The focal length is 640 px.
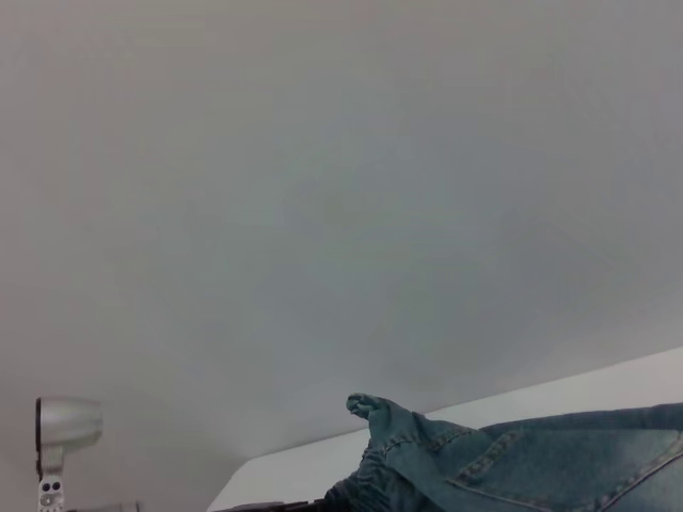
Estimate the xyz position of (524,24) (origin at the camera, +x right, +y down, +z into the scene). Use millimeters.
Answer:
(95, -126, 351)

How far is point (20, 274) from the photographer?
0.762 meters

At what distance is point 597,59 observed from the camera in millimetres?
345

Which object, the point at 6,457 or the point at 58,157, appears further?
the point at 6,457

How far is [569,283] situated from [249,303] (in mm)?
303

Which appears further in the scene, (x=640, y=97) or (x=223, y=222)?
(x=223, y=222)

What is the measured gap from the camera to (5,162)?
0.646 meters

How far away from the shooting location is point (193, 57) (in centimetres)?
46.5

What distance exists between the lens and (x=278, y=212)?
1.734 ft

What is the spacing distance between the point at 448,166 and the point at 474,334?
0.159 meters

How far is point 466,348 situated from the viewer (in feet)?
1.766

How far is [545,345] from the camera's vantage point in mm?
498

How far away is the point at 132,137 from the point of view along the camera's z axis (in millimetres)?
549

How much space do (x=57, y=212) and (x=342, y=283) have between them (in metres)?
0.318

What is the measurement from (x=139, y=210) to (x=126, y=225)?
0.032 m

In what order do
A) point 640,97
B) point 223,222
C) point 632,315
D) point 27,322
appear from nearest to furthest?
point 640,97, point 632,315, point 223,222, point 27,322

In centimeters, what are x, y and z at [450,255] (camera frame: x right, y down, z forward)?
(7.6, -0.2, 47.8)

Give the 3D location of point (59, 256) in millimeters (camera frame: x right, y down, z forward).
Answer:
(-313, -1, 706)

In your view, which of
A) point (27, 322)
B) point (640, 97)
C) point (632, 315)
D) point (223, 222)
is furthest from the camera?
point (27, 322)

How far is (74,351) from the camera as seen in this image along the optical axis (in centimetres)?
81.9

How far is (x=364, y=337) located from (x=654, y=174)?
29.1cm

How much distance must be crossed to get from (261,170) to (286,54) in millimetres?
105

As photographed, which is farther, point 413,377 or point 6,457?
point 6,457
